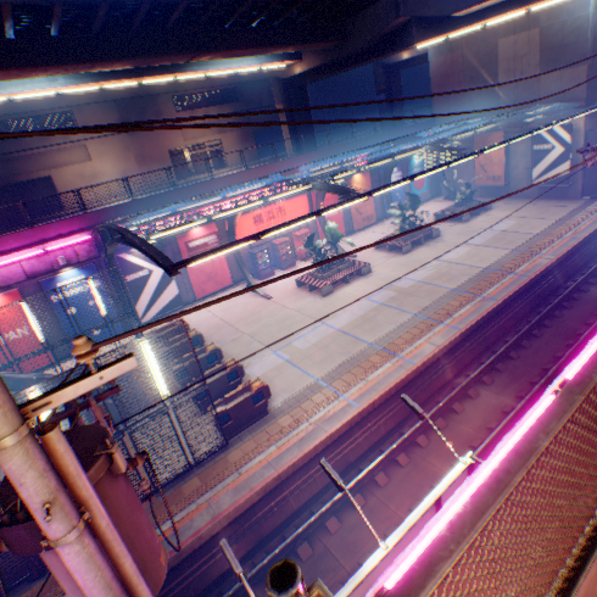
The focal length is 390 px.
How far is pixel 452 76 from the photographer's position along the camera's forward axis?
31.5m

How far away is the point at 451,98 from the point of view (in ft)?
106

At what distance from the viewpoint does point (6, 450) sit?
7.58 feet

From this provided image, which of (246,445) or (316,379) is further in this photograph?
(316,379)

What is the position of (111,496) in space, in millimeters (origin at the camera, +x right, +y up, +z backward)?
(-1555, -1641, -3433)

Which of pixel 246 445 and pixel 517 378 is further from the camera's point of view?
pixel 517 378

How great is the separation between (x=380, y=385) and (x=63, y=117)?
39.2m

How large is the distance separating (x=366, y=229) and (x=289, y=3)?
1685cm

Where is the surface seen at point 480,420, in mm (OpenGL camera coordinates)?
(6309, -4171, -13528)

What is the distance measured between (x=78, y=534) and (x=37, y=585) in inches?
433

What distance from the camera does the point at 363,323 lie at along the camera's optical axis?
18.6 meters

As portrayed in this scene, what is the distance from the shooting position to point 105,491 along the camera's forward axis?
11.1 ft

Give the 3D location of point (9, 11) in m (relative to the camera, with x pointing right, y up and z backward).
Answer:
(-10.95, 10.93, -14.49)

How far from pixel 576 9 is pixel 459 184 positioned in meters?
14.6

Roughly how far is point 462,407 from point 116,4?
21816mm

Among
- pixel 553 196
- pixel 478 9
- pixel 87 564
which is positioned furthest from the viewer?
pixel 553 196

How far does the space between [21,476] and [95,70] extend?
23.4 meters

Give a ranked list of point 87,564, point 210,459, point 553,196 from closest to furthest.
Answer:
point 87,564 → point 210,459 → point 553,196

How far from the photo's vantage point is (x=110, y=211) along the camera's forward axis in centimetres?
2123

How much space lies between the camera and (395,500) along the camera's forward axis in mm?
11694

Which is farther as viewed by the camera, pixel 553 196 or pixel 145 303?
pixel 553 196

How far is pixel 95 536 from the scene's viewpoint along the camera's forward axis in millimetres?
2841

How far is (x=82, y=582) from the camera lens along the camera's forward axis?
279 cm
